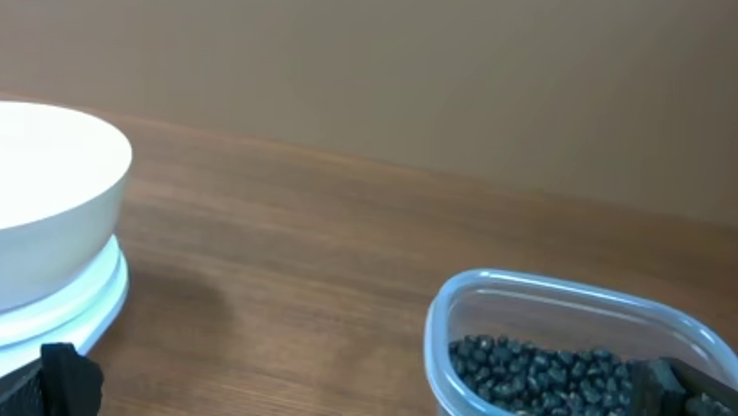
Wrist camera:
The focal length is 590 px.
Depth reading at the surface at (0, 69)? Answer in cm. about 65.2 cm
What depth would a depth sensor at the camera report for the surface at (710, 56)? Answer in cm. about 54.5 cm
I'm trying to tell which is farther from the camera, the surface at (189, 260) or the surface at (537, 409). the surface at (189, 260)
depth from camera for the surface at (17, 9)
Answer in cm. about 61.6 cm
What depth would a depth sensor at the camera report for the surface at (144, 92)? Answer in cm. about 64.2 cm
